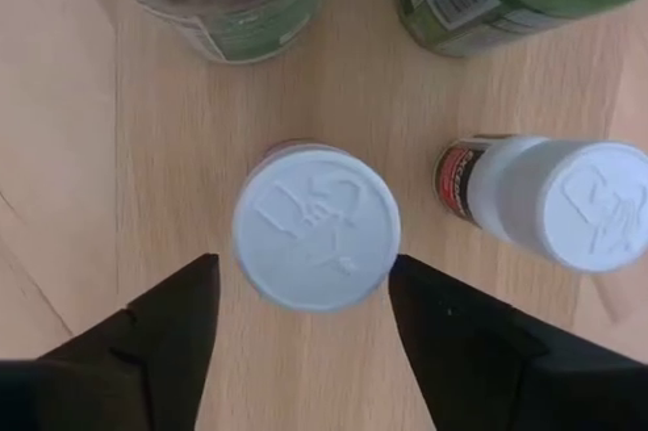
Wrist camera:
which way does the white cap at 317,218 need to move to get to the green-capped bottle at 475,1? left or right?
Right.
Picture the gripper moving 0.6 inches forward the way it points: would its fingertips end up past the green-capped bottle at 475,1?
No.
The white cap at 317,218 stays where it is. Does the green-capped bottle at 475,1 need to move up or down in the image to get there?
Down.
